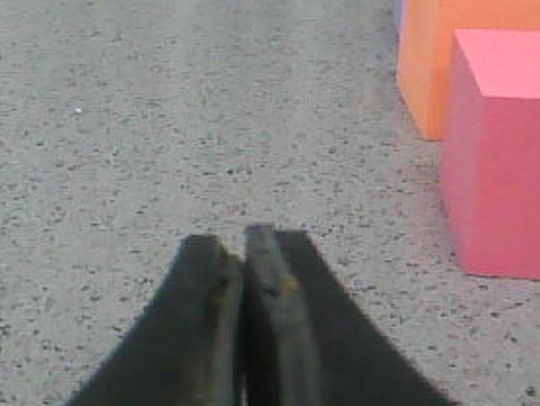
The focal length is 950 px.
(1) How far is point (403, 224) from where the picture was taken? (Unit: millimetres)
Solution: 330 mm
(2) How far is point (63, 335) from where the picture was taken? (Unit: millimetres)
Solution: 270 mm
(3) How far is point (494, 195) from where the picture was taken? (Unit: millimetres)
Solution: 291 mm
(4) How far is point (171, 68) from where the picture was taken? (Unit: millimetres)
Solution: 453 mm
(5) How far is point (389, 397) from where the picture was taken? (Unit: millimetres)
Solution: 83 mm
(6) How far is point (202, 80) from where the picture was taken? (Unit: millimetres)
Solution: 441 mm
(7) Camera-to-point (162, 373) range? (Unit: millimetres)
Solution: 87 mm
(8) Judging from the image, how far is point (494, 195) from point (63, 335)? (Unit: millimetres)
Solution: 132 mm
